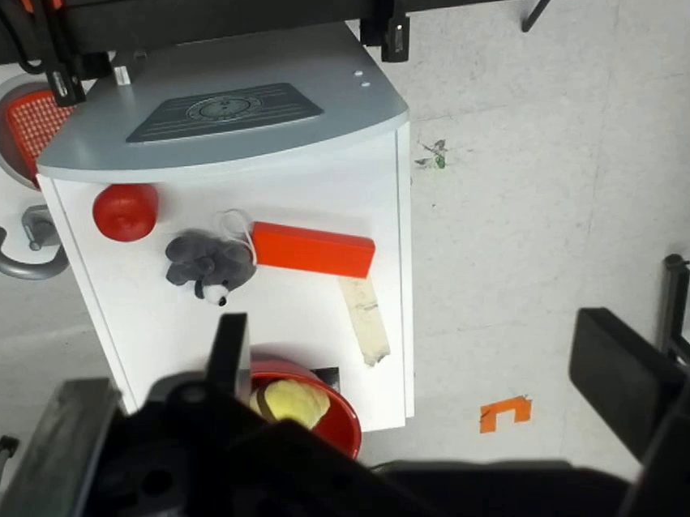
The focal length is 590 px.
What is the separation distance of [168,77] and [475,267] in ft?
3.530

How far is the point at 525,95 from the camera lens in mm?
1261

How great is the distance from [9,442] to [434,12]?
4.927 feet

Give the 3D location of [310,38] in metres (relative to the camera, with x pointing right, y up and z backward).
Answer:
(-0.034, 0.216, -0.587)

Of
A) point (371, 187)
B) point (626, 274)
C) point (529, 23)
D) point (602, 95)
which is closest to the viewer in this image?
point (371, 187)

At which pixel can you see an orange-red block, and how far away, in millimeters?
(314, 250), 433 millimeters

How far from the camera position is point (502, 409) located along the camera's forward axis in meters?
1.751

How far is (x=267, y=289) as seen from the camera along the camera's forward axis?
0.462m

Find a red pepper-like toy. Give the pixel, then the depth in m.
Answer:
(125, 213), 0.368 m

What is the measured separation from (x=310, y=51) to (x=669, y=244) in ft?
4.198

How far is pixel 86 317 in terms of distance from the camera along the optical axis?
4.573 feet

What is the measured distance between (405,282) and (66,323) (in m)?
1.180

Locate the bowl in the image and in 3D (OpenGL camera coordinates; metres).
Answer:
(343, 430), at (-0.002, -0.144, -0.493)

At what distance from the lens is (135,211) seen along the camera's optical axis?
0.370 meters

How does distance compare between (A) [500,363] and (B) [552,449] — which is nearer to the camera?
(A) [500,363]

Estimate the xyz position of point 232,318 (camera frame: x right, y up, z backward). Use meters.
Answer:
(-0.028, -0.015, -0.146)

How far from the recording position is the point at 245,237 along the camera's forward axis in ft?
1.430

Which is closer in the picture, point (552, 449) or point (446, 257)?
point (446, 257)

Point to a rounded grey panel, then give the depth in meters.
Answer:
(242, 133), 0.393 meters

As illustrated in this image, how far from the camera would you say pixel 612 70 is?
1.260 meters

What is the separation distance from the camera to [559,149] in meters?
1.337
